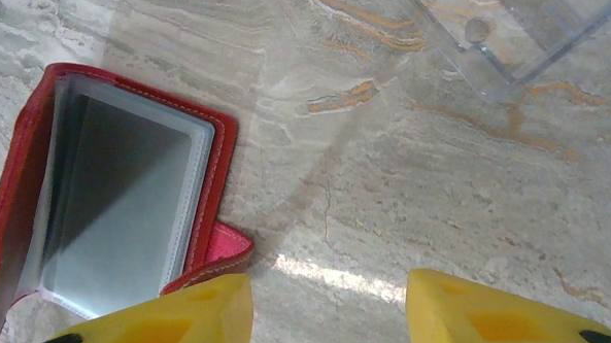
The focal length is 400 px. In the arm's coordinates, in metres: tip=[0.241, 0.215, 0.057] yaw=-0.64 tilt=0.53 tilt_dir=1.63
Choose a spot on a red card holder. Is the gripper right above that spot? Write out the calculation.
Red card holder: at (218, 250)
Spot straight below the gripper: (374, 239)
Offset right in the image ≈ -0.060 m
Offset up in the image ≈ -0.010 m
Image right, in the arm's axes = (cos(yaw), sin(yaw)) = (cos(-0.64), sin(-0.64)) = (0.802, -0.597)
Image up, in the arm's axes = (-sin(yaw), cos(yaw)) = (0.597, 0.802)
Move = offset right × image right + offset up × image up = -0.060 × (0.802, -0.597) + (-0.010) × (0.597, 0.802) = (-0.054, 0.028) m
New position = tip + move = (0.241, 0.215) + (-0.054, 0.028) = (0.187, 0.243) m
Distance to move = √((-0.054)² + 0.028²) = 0.061 m
Lined up (within 0.02 m)? 0.061 ≥ 0.02, so no
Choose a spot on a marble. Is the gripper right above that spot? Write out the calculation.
Marble: at (375, 169)
Spot straight below the gripper: (374, 239)
Offset right in the image ≈ 0.000 m
Offset up in the image ≈ 0.023 m
Image right, in the arm's axes = (cos(yaw), sin(yaw)) = (cos(-0.64), sin(-0.64)) = (0.802, -0.597)
Image up, in the arm's axes = (-sin(yaw), cos(yaw)) = (0.597, 0.802)
Move = offset right × image right + offset up × image up = 0.000 × (0.802, -0.597) + 0.023 × (0.597, 0.802) = (0.014, 0.018) m
New position = tip + move = (0.241, 0.215) + (0.014, 0.018) = (0.255, 0.233) m
Distance to move = √(0.014² + 0.018²) = 0.023 m
Lined up (within 0.02 m)? 0.023 ≥ 0.02, so no
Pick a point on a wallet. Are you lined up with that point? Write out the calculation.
Wallet: at (107, 200)
Spot straight below the gripper: (374, 239)
Offset right in the image ≈ -0.110 m
Offset up in the image ≈ 0.008 m
Image right, in the arm's axes = (cos(yaw), sin(yaw)) = (cos(-0.64), sin(-0.64)) = (0.802, -0.597)
Image up, in the arm's axes = (-sin(yaw), cos(yaw)) = (0.597, 0.802)
Move = offset right × image right + offset up × image up = -0.110 × (0.802, -0.597) + 0.008 × (0.597, 0.802) = (-0.083, 0.072) m
New position = tip + move = (0.241, 0.215) + (-0.083, 0.072) = (0.158, 0.287) m
Distance to move = √((-0.083)² + 0.072²) = 0.110 m
Lined up (within 0.02 m)? 0.110 ≥ 0.02, so no
